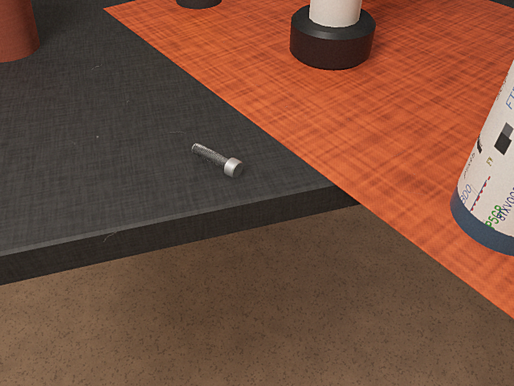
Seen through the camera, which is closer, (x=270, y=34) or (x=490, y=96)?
(x=490, y=96)

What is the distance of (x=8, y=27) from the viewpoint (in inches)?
14.95

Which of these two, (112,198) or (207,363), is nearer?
(112,198)

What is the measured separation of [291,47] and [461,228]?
233mm

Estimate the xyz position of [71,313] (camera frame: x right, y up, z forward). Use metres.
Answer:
(-0.461, -0.299, 1.064)

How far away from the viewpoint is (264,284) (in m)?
1.128

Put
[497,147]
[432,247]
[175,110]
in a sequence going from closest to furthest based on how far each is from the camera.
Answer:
1. [497,147]
2. [432,247]
3. [175,110]

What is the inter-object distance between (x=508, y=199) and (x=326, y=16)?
0.228m

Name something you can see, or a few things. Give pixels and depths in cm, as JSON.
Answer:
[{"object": "bolt", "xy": [221, 162], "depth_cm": 28.6}]

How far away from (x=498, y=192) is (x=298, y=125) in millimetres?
152

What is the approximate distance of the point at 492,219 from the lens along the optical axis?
0.234 metres

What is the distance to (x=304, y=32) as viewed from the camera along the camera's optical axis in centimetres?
37.5

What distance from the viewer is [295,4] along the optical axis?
0.502 metres

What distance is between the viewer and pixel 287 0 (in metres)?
0.511

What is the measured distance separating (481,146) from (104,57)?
1.103 ft

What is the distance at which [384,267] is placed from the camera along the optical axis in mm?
1169

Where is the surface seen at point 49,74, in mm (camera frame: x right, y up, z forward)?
(-187, 107, 384)

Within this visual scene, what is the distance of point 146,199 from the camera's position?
27.3cm
